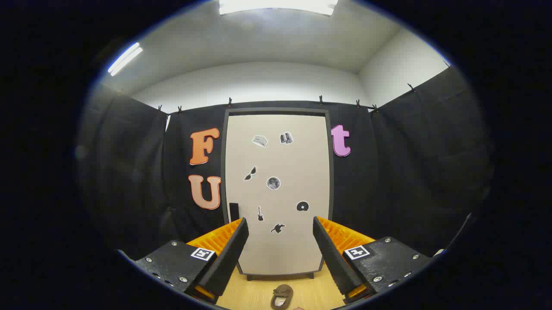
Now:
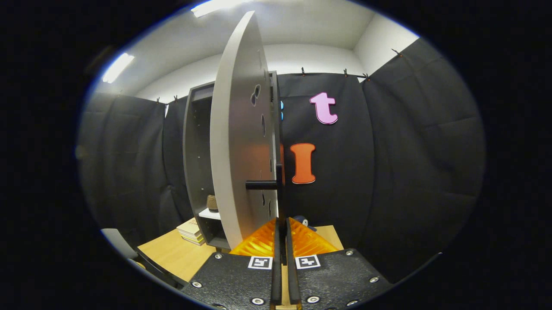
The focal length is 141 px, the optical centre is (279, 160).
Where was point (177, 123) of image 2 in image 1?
[180, 140]
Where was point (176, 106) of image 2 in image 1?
[180, 119]
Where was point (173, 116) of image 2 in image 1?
[175, 131]
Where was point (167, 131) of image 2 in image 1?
[168, 145]
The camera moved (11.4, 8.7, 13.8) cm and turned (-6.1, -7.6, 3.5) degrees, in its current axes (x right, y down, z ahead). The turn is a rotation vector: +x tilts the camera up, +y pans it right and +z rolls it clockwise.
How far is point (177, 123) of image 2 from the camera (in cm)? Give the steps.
Match in image 1: (180, 140)
Lens distortion: too large to triangulate
Depth by eye ≈ 89.8 cm
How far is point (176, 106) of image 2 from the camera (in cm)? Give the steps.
Match in image 1: (180, 119)
Lens distortion: too large to triangulate
Depth by eye ≈ 91.1 cm
